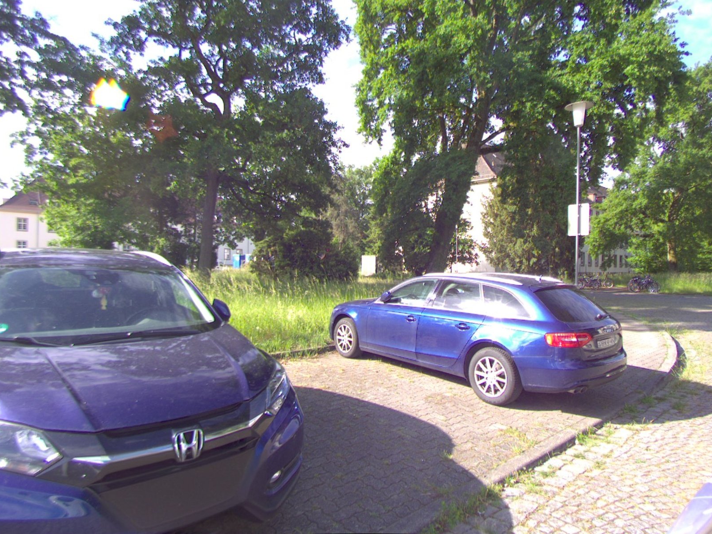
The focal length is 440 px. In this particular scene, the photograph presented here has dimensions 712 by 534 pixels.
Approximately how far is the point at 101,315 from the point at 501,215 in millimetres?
38944

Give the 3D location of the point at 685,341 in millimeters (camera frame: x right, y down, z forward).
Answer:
(7268, 1597, 9574)

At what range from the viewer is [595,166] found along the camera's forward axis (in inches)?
1066

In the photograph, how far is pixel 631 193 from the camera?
50357mm

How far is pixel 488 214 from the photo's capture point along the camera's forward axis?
44085 mm

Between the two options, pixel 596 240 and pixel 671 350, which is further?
pixel 596 240

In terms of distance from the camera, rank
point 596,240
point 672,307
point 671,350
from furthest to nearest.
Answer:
point 596,240 → point 672,307 → point 671,350

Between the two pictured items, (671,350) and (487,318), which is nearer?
(487,318)

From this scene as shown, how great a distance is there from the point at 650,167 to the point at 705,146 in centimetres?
517

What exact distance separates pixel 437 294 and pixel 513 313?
1.18m

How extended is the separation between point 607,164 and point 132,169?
83.4ft

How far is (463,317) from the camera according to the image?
5.40m

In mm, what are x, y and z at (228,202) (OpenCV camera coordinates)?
(-8106, -3937, 28365)

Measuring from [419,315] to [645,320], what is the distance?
10.1 m

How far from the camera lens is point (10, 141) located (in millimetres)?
42093

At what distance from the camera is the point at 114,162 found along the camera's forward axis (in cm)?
1944

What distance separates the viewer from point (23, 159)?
42.6 metres

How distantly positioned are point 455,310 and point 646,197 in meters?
49.1

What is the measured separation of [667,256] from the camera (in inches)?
2154

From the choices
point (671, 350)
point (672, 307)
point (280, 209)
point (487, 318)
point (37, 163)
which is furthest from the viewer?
point (37, 163)

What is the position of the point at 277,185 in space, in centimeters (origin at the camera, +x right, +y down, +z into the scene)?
(-423, -423, 2400)

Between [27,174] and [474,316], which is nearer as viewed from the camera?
[474,316]

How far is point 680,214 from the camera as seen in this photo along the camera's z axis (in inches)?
1740
